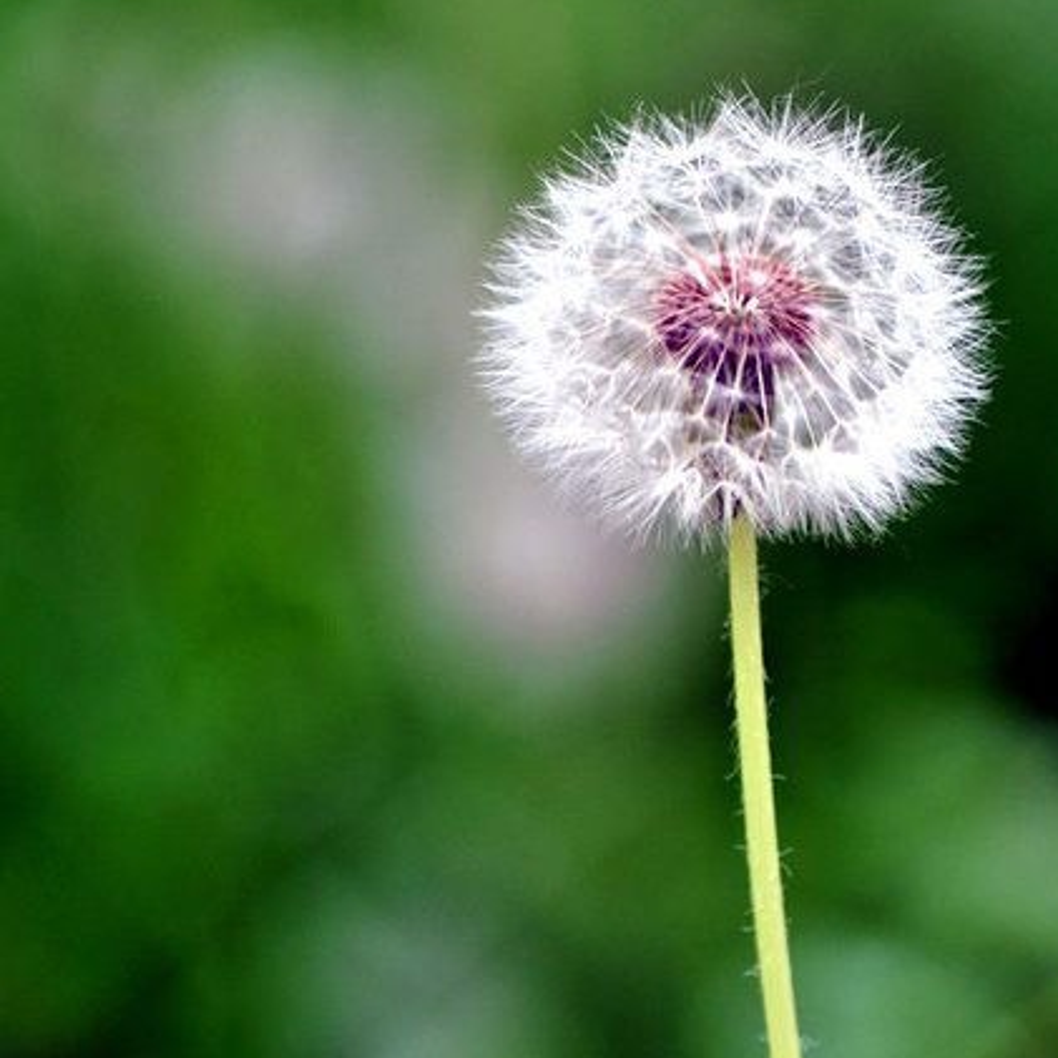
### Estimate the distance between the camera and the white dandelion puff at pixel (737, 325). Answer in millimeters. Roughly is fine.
322 mm

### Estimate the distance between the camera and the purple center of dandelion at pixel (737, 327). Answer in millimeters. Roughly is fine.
321 mm

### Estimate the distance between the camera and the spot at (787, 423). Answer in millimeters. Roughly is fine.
315 mm

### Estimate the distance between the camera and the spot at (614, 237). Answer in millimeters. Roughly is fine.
344 mm

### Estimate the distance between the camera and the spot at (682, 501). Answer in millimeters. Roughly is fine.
311 mm

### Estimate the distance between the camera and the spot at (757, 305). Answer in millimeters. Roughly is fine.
324 mm

